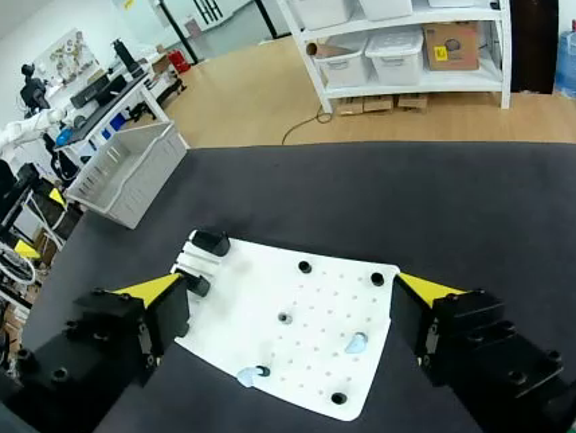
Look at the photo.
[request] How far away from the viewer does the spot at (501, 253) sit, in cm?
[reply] 22.3 cm
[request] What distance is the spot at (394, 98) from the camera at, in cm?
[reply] 157.5 cm
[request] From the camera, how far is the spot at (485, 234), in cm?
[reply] 24.2 cm
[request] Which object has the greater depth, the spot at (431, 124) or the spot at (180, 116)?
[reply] the spot at (180, 116)
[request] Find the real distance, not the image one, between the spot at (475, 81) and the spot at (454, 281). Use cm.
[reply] 151.1 cm
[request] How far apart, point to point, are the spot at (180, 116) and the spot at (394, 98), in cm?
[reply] 223.2 cm
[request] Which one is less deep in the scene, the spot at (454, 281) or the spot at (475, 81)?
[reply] the spot at (454, 281)
